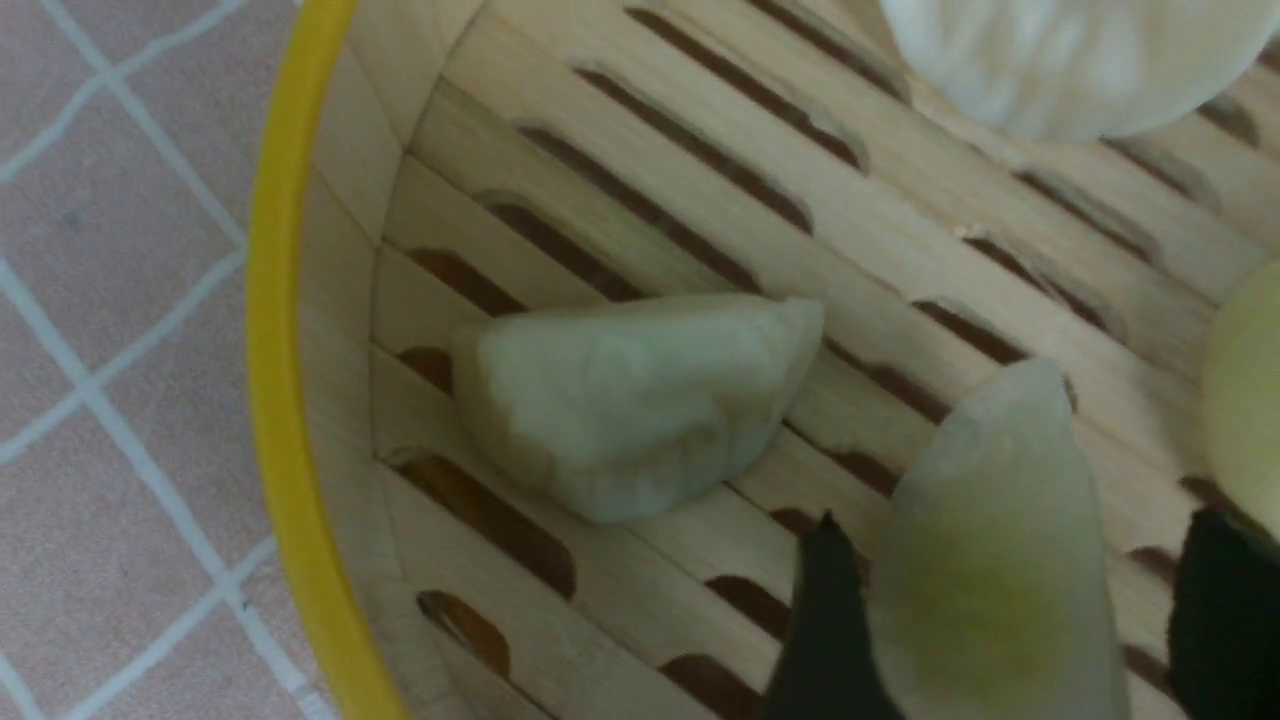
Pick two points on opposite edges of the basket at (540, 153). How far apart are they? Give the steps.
Actual size ~ 15.7 cm
Opposite edges: (250, 360), (1198, 360)
Size in pixels = 1198 - 250 = 948 px
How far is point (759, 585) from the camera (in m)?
0.157
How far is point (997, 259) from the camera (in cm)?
16.8
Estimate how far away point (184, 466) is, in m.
0.185
